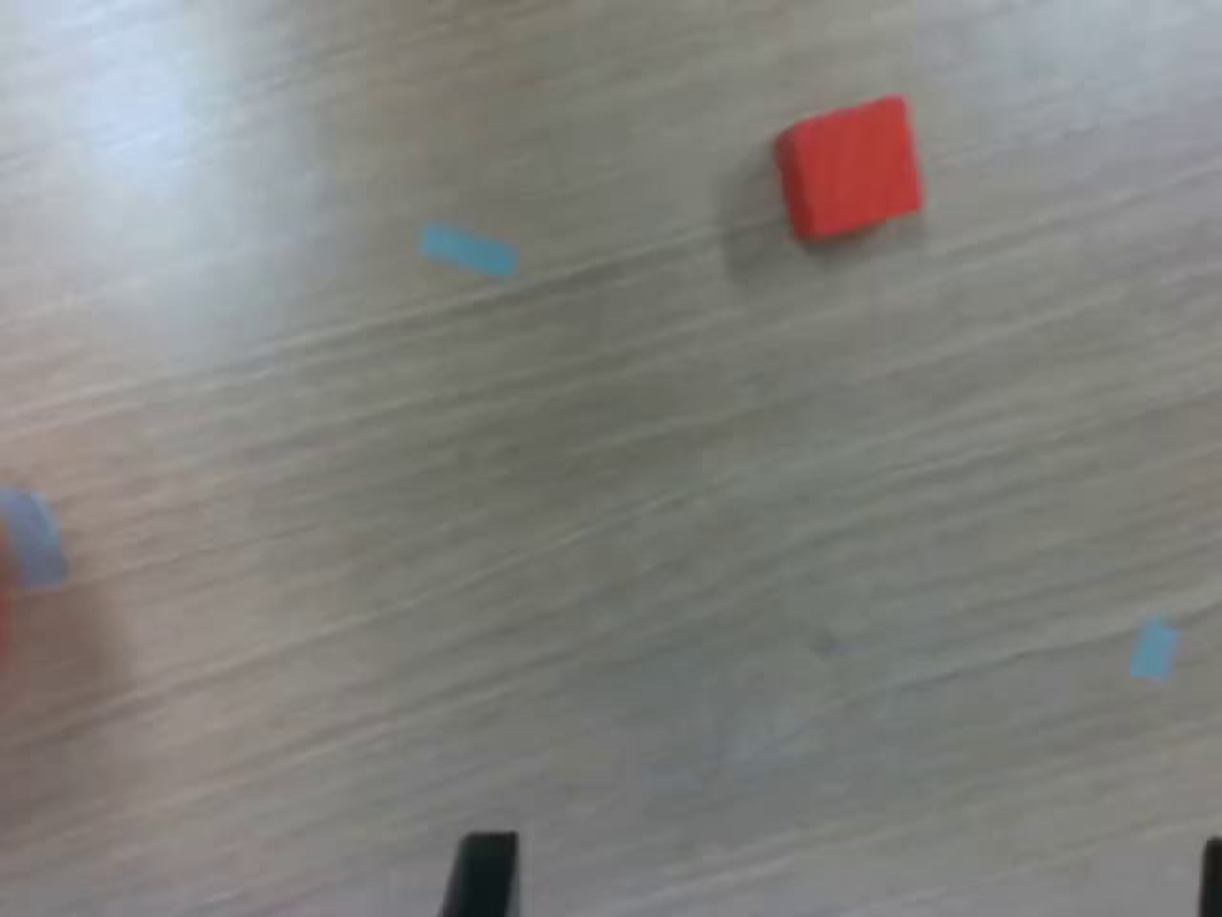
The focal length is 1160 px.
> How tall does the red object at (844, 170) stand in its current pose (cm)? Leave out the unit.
2.6
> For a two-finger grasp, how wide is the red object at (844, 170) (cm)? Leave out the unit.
3.1
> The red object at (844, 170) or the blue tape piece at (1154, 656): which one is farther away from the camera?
blue tape piece
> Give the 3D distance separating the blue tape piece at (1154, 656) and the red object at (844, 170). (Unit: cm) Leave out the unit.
15.8
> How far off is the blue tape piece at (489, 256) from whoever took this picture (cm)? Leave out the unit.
28.6
